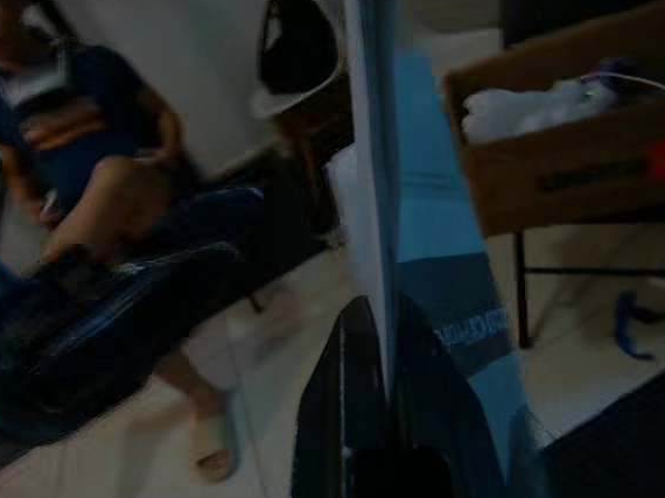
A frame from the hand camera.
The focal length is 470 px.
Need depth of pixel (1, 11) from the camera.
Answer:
It's 1.133 meters away.
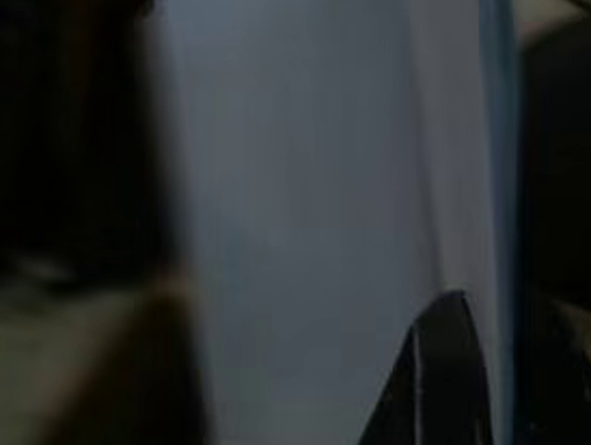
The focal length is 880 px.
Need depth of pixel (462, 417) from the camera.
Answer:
It's 0.076 meters away.
